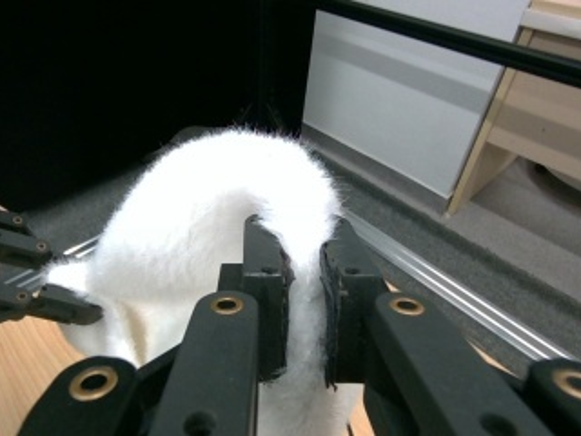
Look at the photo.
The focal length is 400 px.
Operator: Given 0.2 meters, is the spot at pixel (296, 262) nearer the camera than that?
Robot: Yes
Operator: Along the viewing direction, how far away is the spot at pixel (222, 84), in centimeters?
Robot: 169.2 centimeters
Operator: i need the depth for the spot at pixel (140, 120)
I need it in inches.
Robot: 59.3 inches
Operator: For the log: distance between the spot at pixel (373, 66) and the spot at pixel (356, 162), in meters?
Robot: 0.396 meters
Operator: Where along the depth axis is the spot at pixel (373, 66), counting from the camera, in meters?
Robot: 1.419 meters
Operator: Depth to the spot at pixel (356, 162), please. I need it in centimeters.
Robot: 166.9 centimeters
